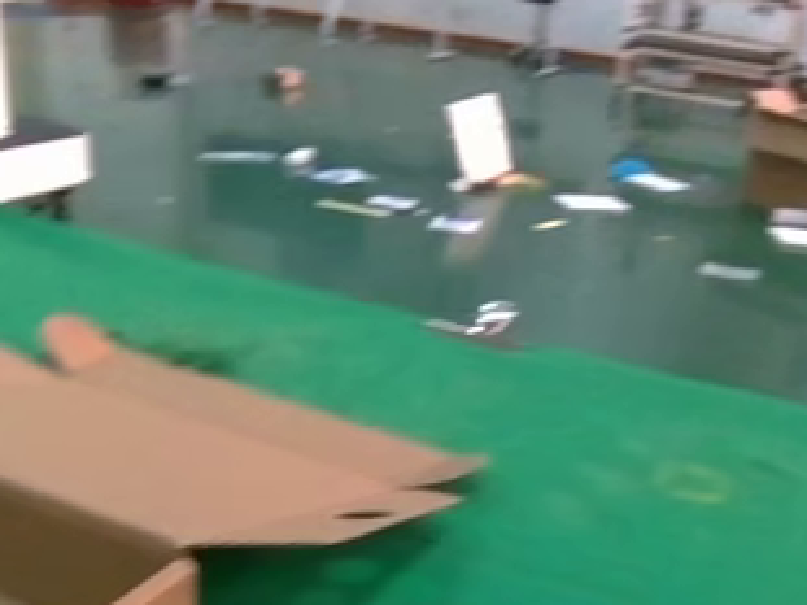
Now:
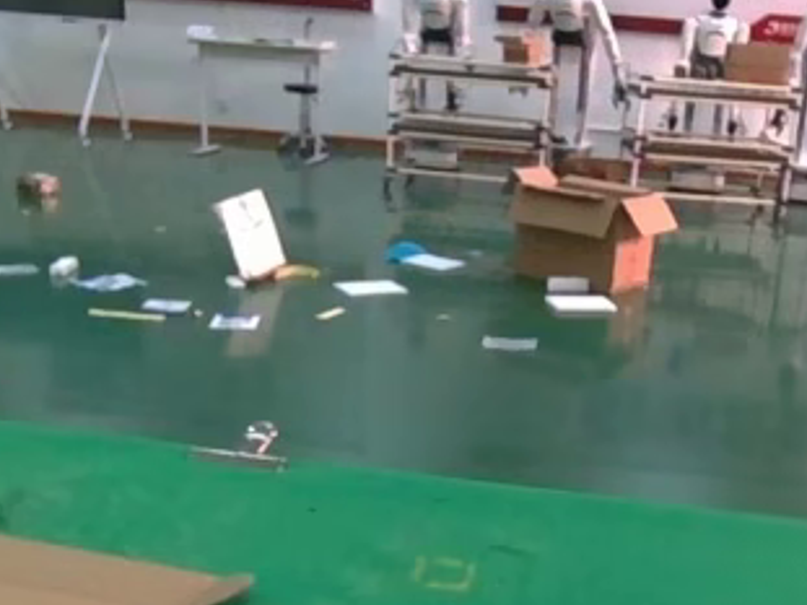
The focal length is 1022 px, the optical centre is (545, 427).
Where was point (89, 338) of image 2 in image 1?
[314, 228]
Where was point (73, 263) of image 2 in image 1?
[310, 154]
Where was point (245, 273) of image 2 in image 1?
[468, 178]
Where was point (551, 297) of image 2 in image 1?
[776, 229]
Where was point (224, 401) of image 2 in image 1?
[436, 298]
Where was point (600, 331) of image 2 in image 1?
out of view
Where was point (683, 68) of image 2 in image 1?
out of view
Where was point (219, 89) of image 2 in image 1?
out of view
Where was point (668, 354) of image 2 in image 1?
out of view
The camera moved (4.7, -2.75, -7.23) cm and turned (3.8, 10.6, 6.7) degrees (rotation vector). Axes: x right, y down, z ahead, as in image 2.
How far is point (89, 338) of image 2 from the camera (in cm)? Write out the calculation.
Match in image 1: (314, 228)
Lens distortion: small
Corrected for the turn = (314, 228) rotated by (-3.8, -10.6, -6.7) degrees = (89, 328)
Parallax in y = 328 - 338 = -10 px
Pixels from centre = 328 - 427 = -99 px
Depth = (focal length * move down - pixels from centre * move ahead) / parallax = (1022 * (-2.75) - (-99) * (-7.23)) / (-10) = (-2810.5 - 715.77) / (-10) = -3526.27 / (-10) = 352.6 cm
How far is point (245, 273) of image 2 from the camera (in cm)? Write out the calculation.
Match in image 1: (468, 178)
Lens distortion: small
Corrected for the turn = (468, 178) rotated by (-3.8, -10.6, -6.7) degrees = (250, 264)
Parallax in y = 264 - 273 = -9 px, too small to triangulate
Depth by eye ~ 423.3 cm
